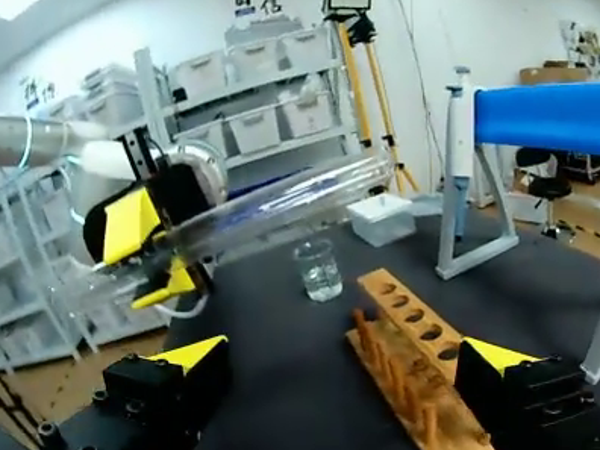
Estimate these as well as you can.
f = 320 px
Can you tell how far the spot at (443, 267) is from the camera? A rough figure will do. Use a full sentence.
The camera is separated from the spot at (443, 267) by 18 inches.

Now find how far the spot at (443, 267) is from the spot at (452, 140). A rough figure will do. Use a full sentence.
The segment joining the spot at (452, 140) and the spot at (443, 267) has a length of 8 inches.

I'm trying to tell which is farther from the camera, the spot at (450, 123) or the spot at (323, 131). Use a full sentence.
Checking the spot at (450, 123) against the spot at (323, 131), the farther from the camera turns out to be the spot at (323, 131).

